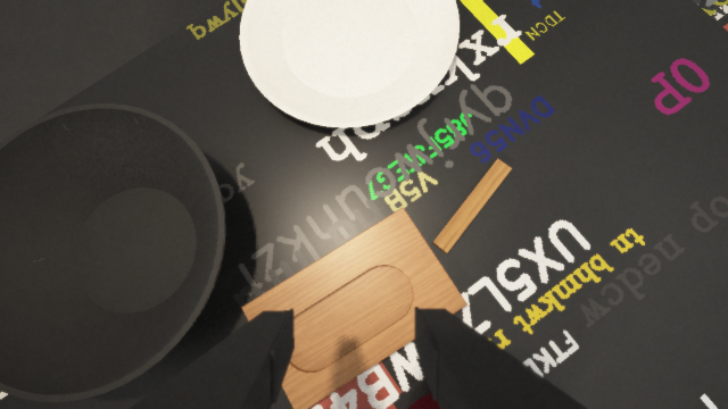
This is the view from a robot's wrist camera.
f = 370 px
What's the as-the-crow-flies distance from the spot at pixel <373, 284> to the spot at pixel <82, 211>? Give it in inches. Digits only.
7.9
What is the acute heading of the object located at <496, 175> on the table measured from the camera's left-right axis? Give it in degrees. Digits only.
51
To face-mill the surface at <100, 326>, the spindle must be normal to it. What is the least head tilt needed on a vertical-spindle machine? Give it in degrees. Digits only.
44
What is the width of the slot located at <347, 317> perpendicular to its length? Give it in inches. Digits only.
1.4
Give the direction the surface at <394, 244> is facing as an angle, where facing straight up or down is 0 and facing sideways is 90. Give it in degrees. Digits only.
0
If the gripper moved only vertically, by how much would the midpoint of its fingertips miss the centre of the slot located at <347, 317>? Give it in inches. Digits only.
0.5
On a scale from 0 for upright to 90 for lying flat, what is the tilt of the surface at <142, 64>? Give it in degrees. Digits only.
90
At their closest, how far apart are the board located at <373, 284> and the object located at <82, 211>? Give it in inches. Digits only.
1.0
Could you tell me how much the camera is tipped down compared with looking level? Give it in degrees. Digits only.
77
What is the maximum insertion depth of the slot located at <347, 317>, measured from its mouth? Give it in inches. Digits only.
0.2
